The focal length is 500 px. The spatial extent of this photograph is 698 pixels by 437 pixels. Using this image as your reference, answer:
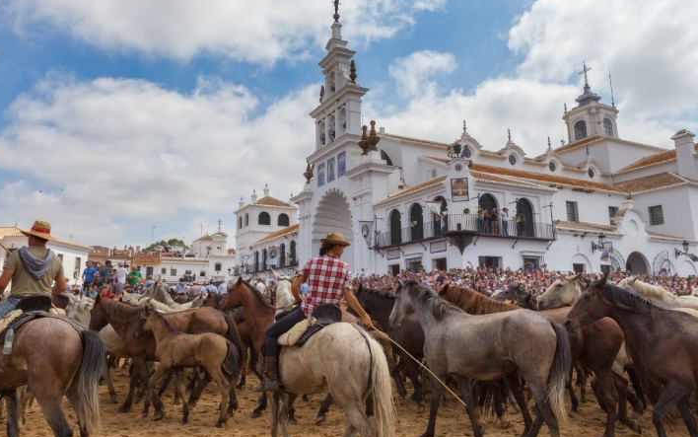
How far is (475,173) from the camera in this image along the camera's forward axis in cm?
2996

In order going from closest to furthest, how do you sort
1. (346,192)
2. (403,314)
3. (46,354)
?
(46,354)
(403,314)
(346,192)

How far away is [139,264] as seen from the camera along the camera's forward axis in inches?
2551

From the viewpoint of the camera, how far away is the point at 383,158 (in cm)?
3765

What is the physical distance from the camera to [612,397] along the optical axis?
694 centimetres

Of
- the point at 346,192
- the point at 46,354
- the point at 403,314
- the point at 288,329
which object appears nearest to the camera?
the point at 46,354

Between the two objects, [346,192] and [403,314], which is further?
[346,192]

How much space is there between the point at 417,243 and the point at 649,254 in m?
16.2

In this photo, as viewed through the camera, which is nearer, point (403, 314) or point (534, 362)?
point (534, 362)

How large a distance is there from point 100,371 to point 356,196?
2968 centimetres

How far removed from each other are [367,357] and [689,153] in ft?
146

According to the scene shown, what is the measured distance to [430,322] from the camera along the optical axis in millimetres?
7100

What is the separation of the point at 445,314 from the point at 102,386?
26.0 ft

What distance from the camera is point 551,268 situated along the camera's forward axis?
29505mm

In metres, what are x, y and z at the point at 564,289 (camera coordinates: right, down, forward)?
(4.17, 1.37, 9.89)

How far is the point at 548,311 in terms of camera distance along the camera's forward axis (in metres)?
8.36

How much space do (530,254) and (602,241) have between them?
19.0 feet

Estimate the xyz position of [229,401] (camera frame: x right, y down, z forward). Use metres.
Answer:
(-2.00, 3.06, 8.42)

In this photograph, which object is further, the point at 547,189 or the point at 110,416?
the point at 547,189

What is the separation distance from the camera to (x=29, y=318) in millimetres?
5404

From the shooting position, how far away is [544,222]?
99.8ft

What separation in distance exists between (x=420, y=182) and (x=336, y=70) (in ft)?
38.7

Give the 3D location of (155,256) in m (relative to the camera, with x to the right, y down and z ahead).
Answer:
(-25.52, 5.06, 65.63)
